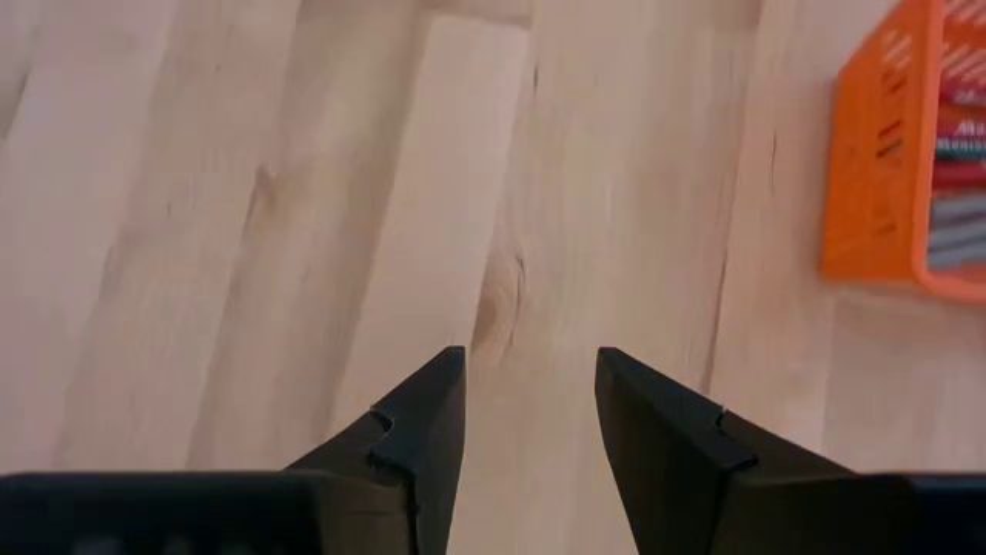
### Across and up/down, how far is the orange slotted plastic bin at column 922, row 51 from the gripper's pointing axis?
The gripper should go 0.121 metres to the right and 0.068 metres up.

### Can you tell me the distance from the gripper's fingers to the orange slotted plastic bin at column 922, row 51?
About 0.155 metres straight-line.

